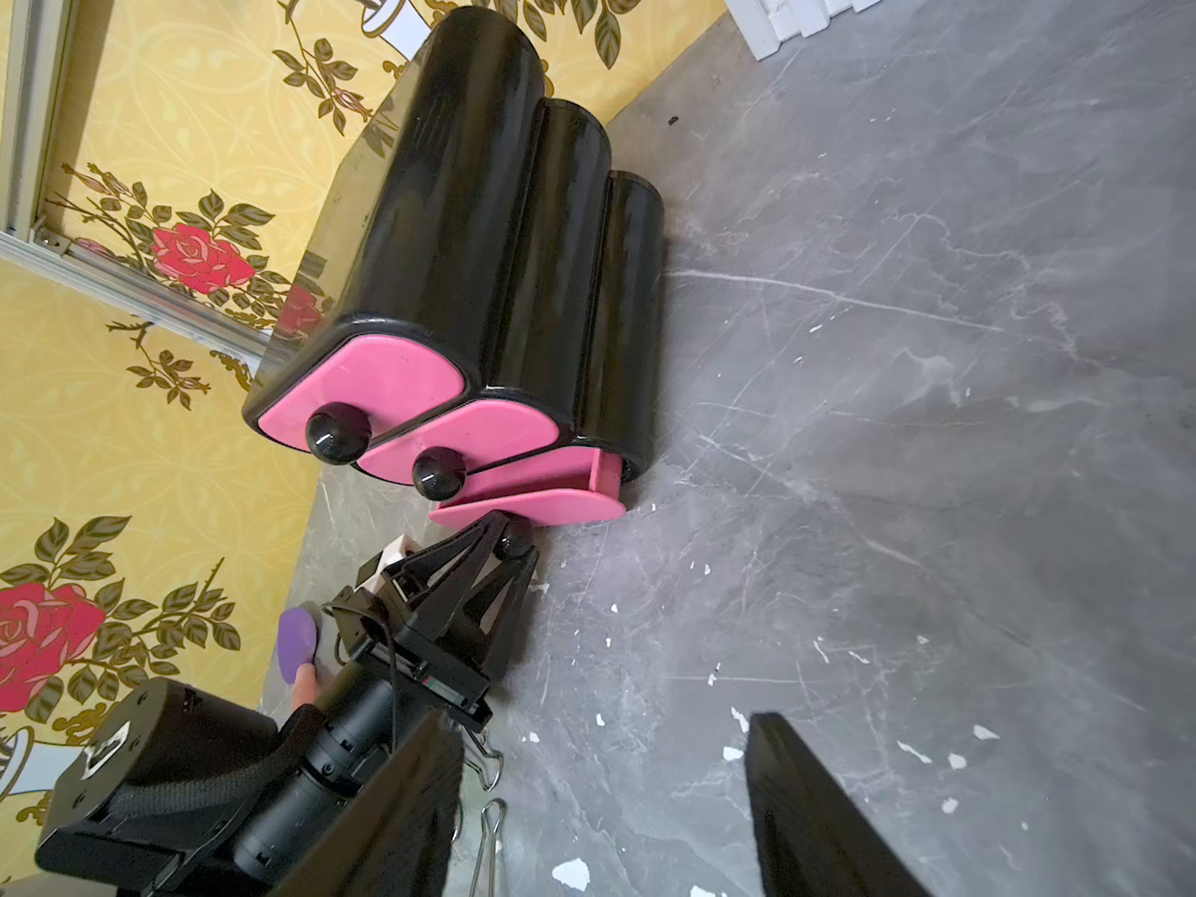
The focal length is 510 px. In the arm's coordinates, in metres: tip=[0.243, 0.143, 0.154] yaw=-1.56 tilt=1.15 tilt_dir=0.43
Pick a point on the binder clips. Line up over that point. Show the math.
Binder clips: at (490, 824)
Spot straight below the gripper: (862, 752)
Gap right in the image ~ -0.218 m
Gap up in the image ~ -0.034 m
Image right, in the arm's axes = (cos(yaw), sin(yaw)) = (cos(-1.56), sin(-1.56)) = (0.011, -1.000)
Image up, in the arm's axes = (-sin(yaw), cos(yaw)) = (1.000, 0.011)
Move = gap right * image right + gap up * image up = -0.218 * (0.011, -1.000) + (-0.034) * (1.000, 0.011) = (-0.036, 0.218) m
Goal = tip + move = (0.243, 0.143) + (-0.036, 0.218) = (0.207, 0.361) m
Distance to move = sqrt((-0.036)**2 + 0.218**2) = 0.221 m
Lined up to begin with (within 0.02 m)? 0.221 >= 0.02, so no
